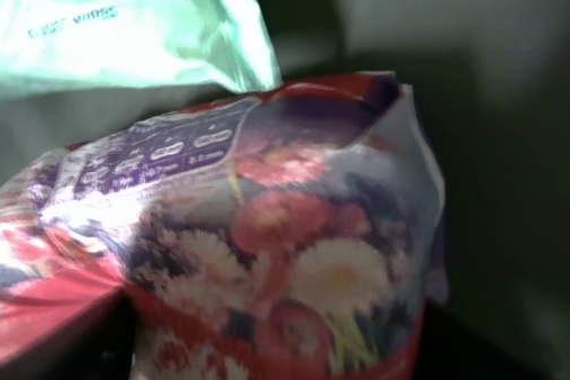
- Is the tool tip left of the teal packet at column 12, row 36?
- no
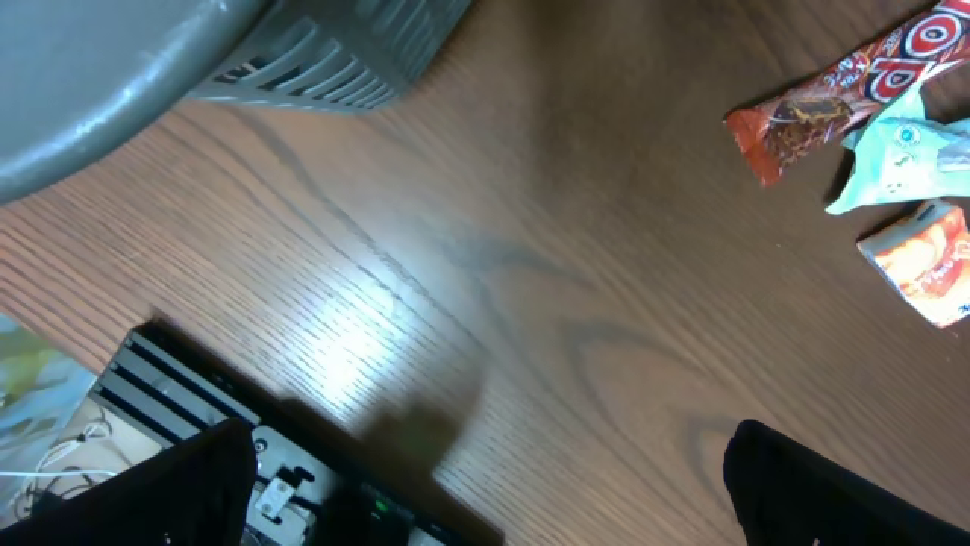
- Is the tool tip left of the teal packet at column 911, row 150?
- yes
